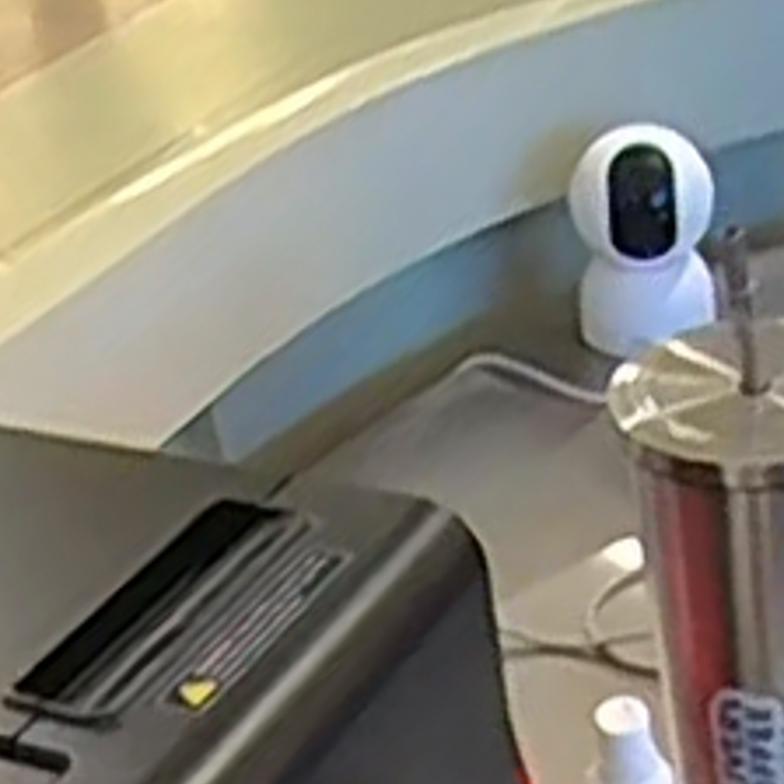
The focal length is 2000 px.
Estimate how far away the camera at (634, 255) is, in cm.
102.2
